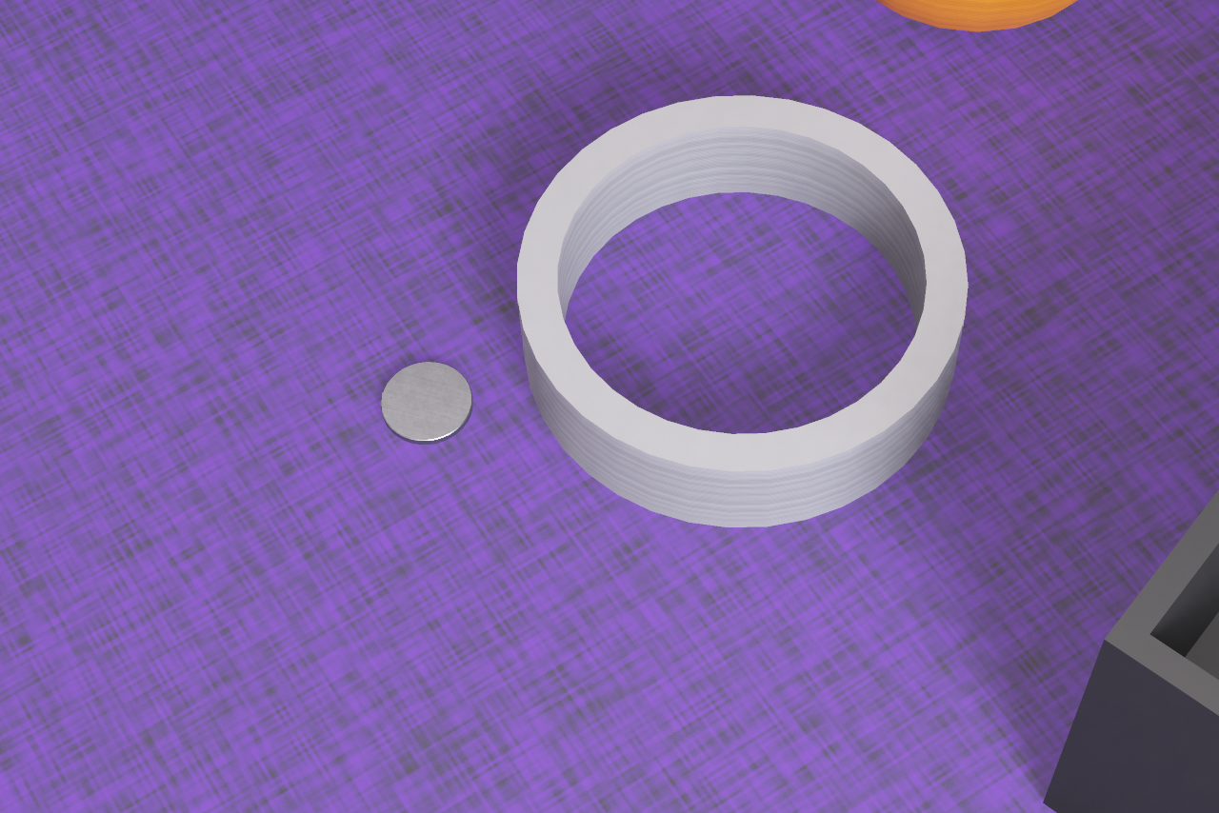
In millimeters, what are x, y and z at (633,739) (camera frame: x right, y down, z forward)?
(5, 65, 444)

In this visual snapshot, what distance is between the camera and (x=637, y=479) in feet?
1.511

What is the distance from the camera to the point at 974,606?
0.456 meters

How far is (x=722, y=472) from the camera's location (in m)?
0.447

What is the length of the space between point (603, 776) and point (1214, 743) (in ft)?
0.403

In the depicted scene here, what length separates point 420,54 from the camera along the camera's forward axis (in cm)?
53.2

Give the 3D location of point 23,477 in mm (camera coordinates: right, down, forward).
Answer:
(-123, 15, 478)

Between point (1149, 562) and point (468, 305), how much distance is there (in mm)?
154

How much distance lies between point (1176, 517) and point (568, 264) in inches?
5.39

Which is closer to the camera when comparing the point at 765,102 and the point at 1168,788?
the point at 1168,788

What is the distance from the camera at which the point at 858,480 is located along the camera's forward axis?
0.462m

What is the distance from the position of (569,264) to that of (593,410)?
1.81 inches

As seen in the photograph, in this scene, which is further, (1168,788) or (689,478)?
(689,478)

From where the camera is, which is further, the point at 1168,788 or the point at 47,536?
the point at 47,536

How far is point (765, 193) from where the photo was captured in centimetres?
50.9

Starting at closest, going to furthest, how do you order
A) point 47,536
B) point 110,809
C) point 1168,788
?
1. point 1168,788
2. point 110,809
3. point 47,536

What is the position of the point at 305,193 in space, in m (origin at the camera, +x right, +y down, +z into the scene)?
(-0.068, -0.048, 0.513)

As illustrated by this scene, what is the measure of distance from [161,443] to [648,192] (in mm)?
118

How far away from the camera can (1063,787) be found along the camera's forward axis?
0.424 m

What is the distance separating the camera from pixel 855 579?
1.510ft

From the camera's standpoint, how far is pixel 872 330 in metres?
0.490

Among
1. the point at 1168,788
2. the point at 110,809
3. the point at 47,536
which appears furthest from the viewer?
the point at 47,536

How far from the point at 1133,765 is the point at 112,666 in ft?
0.655
